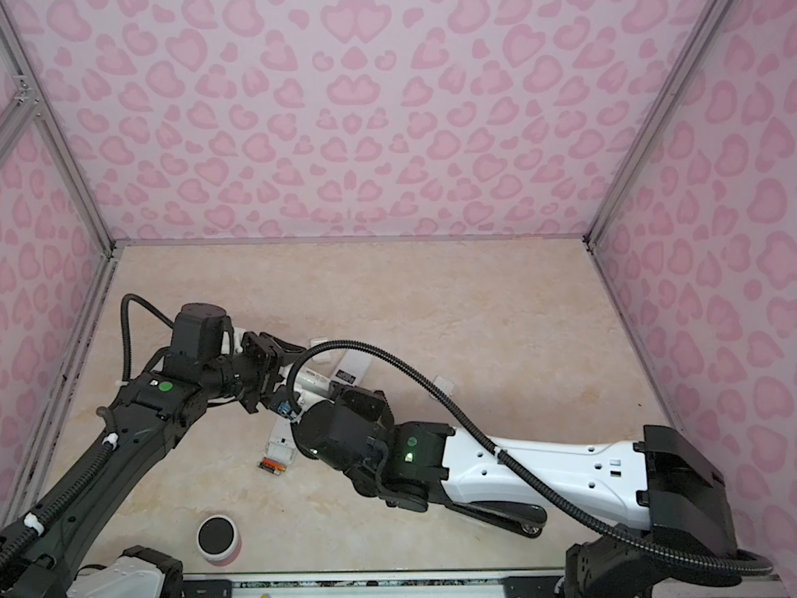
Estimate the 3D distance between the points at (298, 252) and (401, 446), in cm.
71.8
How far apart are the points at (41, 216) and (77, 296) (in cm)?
21.7
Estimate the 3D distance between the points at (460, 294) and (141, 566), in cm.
79.9
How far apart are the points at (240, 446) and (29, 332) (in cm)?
45.8
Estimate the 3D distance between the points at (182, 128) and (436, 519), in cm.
86.2
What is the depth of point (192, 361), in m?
0.618
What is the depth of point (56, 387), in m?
1.035
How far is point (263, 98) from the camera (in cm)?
98.7
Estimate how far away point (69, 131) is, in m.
1.023
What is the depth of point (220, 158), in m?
1.089
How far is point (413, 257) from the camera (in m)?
1.209
